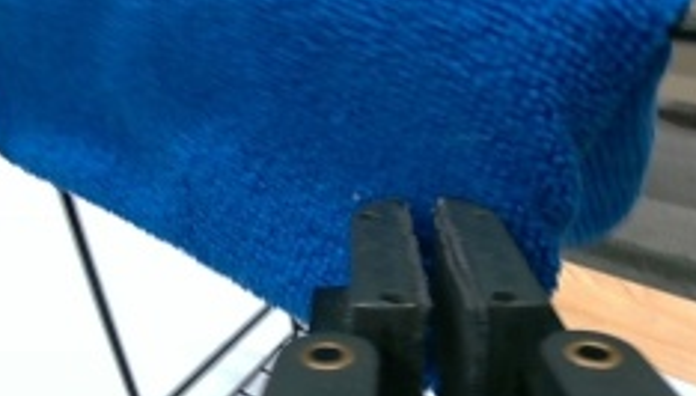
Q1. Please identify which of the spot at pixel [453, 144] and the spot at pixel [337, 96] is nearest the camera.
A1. The spot at pixel [453, 144]

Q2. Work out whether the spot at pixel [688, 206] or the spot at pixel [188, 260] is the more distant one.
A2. The spot at pixel [688, 206]

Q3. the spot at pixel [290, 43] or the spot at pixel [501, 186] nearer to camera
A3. The spot at pixel [501, 186]

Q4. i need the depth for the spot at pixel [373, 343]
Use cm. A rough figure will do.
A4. 7 centimetres

